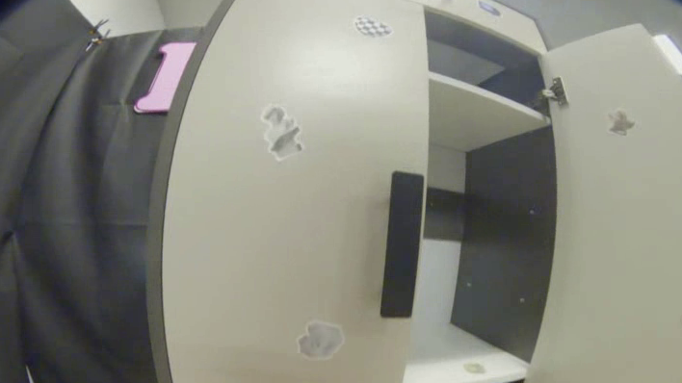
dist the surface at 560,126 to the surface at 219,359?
22.6 in
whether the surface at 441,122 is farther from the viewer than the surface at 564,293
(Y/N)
Y
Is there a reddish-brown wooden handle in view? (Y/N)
N
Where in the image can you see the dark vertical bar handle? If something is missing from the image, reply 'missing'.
402,244
